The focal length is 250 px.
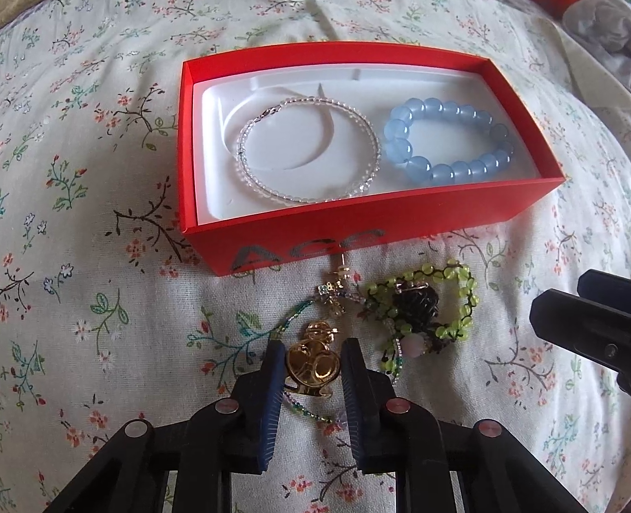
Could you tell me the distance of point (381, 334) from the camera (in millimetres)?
135

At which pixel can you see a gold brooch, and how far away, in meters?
[313,368], 0.118 meters

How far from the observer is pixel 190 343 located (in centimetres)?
12.5

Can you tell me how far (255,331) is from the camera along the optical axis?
0.429ft

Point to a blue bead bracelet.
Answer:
(446,143)

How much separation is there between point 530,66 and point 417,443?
50.6cm

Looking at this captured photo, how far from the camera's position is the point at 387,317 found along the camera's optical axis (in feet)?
0.449

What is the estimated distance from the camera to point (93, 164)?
5.53 inches

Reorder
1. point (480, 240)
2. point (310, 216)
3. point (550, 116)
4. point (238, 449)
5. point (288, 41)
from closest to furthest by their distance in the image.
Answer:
point (238, 449) < point (310, 216) < point (480, 240) < point (288, 41) < point (550, 116)

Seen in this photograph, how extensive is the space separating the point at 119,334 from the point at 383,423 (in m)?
0.124

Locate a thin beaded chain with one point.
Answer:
(300, 309)

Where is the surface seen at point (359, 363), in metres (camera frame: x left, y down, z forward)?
(-0.016, 0.038, 0.100)

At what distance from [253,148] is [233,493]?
15.2 centimetres

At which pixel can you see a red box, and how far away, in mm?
[275,240], 111 mm

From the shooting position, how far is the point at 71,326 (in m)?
0.112

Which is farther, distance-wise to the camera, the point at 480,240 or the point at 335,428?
the point at 480,240

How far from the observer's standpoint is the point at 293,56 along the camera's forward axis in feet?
0.396

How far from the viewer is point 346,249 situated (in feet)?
0.472

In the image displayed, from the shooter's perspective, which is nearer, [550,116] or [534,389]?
[534,389]

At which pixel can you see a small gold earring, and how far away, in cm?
[339,277], 14.3 cm

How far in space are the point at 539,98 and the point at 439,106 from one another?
226mm

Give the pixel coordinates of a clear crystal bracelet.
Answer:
(306, 150)

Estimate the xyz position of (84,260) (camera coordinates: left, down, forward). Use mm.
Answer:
(123, 1, 123)
